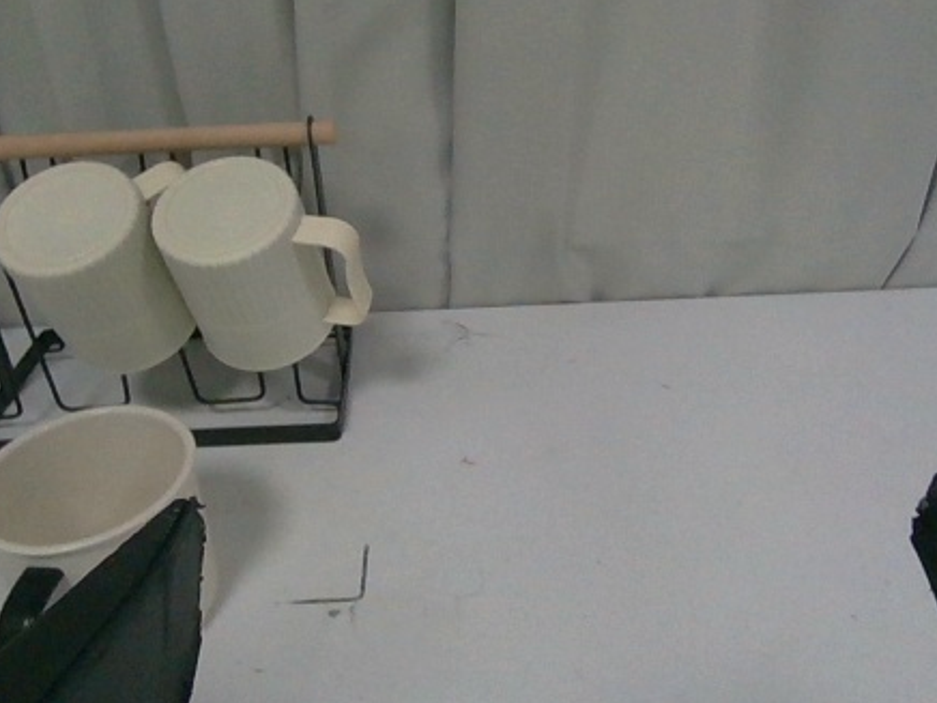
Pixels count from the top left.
How far forward is the cup at (237,241), measured from the fingertips along where the gripper points? No need to be exact. Say it as you would aloud. Thirty centimetres.
Does the cup at (237,241) lie left or right of the jaws? Left.
